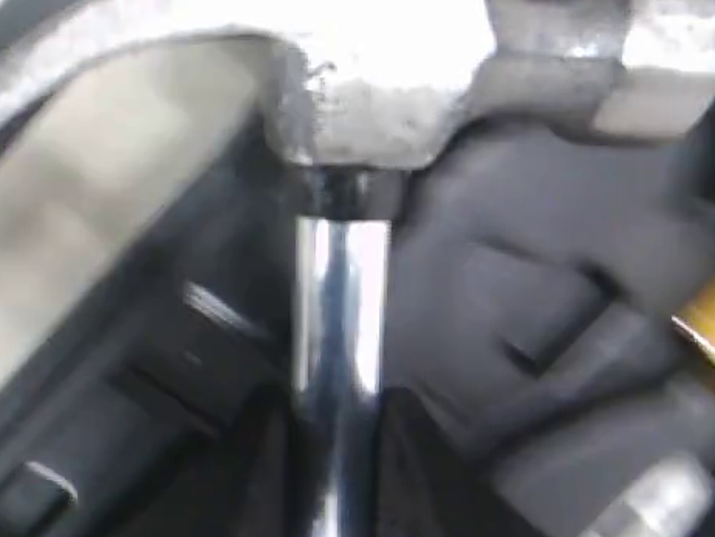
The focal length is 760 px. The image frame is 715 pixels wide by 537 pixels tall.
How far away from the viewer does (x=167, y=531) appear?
0.238ft

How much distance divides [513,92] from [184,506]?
6.2cm

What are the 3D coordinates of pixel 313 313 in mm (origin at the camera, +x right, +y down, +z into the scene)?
(-6, 6, 102)

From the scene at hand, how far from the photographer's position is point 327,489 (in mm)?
104

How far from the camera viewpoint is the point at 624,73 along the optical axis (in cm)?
9.7

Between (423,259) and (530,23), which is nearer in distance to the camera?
(530,23)

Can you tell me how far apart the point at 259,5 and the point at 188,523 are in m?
0.06

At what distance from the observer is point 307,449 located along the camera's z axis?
0.10 metres

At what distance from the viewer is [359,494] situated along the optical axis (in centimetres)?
10.6

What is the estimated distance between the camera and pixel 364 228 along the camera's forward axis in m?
0.10

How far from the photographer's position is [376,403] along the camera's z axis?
4.19 inches

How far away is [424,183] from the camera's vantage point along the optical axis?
12.8 centimetres

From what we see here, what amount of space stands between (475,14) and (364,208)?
27mm

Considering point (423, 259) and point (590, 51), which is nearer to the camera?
point (590, 51)

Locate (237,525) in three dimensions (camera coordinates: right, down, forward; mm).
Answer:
(-12, 25, 75)
